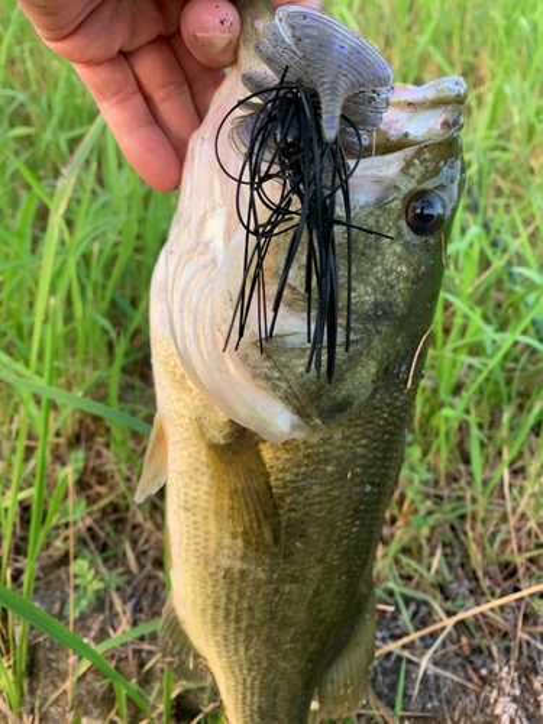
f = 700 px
- How much is the width of the fishing lure? [cm]
= 4.5
- If you measured the fishing lure with a tape, what would you get along its longest side? [cm]
= 11.5
- please estimate depth for the fishing lure
[cm]
= 21.8
